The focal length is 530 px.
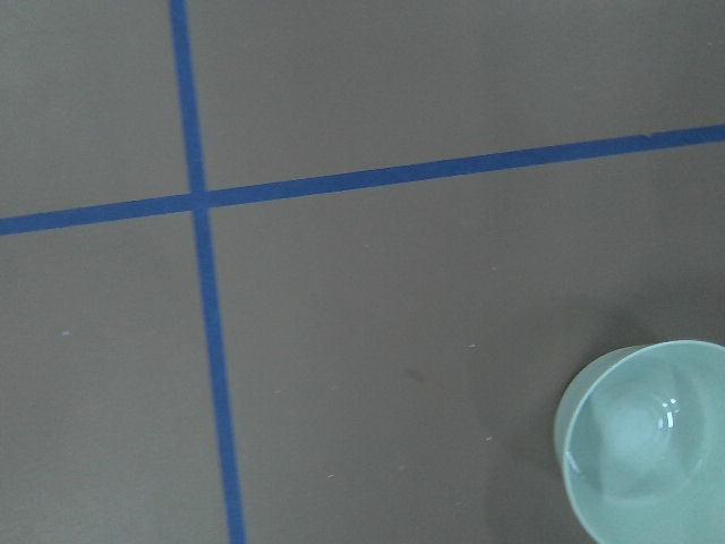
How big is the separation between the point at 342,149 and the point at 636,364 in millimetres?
221

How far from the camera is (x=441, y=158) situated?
32.2 cm

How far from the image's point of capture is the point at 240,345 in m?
0.325

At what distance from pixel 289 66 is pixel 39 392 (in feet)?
0.832

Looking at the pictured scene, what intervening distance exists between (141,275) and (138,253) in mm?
14

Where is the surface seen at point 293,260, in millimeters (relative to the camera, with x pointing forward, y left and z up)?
(323, 42, 9)

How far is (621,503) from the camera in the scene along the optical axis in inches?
12.65

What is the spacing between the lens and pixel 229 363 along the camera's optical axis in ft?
1.069

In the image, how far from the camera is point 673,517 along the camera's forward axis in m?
0.316

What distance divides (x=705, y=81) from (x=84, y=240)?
1.290ft

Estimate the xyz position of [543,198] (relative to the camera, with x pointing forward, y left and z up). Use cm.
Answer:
(32.3, -11.1, 4.6)

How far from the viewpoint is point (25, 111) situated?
1.048 feet

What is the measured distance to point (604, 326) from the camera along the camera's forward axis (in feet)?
1.070

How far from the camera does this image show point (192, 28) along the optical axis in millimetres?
318

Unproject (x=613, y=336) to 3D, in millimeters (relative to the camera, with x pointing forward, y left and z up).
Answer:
(326, -156, -38)

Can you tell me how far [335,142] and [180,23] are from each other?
0.387 ft

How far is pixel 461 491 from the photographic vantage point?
0.329m

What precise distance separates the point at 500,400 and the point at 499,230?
4.16 inches
